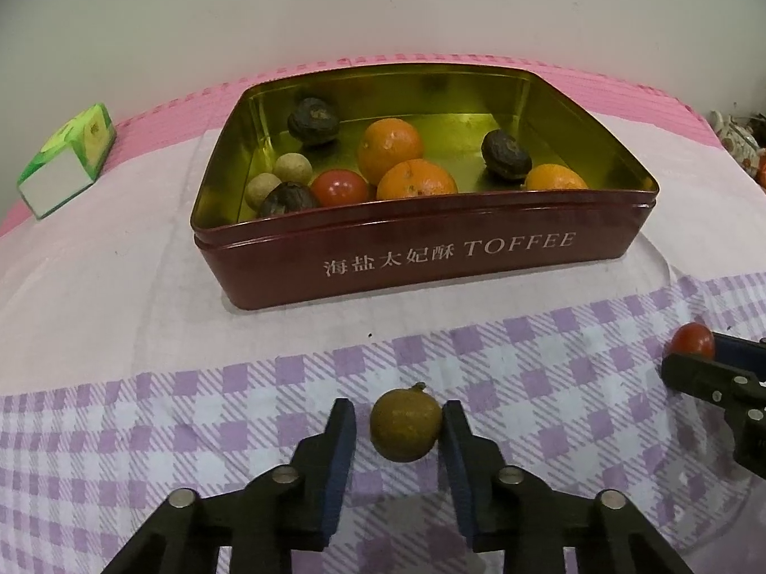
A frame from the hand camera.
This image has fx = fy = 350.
How far should the jaws open to grab the small brown-green fruit at 405,425? Use a full sentence.
Width-wise, the small brown-green fruit at 405,425 comes in at 2.5 cm.

What is the Euclidean distance between the small brown-green fruit at 405,425 and the dark red TOFFEE tin at 450,259? Use a full sentence.
The distance separating the small brown-green fruit at 405,425 and the dark red TOFFEE tin at 450,259 is roughly 7.9 cm.

distance from camera to the dark red TOFFEE tin at 450,259? Use a full sentence.
By my estimate, the dark red TOFFEE tin at 450,259 is 15.4 cm from the camera.

